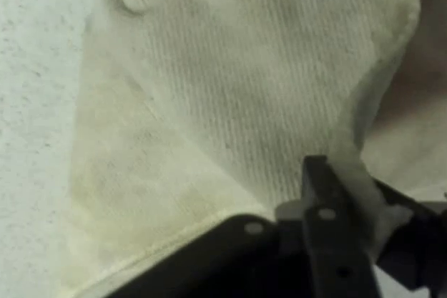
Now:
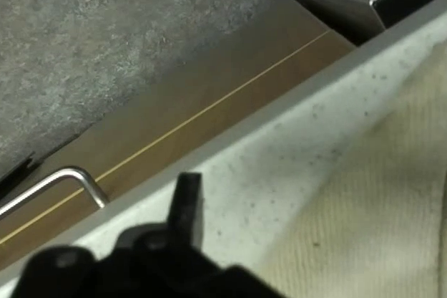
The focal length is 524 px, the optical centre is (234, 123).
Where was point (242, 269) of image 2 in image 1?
on the gripper
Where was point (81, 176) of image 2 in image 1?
out of view
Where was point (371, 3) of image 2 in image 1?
out of view
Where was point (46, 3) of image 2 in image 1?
out of view
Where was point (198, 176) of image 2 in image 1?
on the gripper
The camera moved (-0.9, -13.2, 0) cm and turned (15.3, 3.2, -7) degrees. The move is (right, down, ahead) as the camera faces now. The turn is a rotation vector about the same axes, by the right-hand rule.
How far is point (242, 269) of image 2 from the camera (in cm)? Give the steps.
In image 1: it moves with the camera, so can't triangulate
Depth ≈ 10.0 cm
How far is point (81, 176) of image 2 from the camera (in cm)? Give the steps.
In image 1: out of view, so can't triangulate
Depth ≈ 31.8 cm
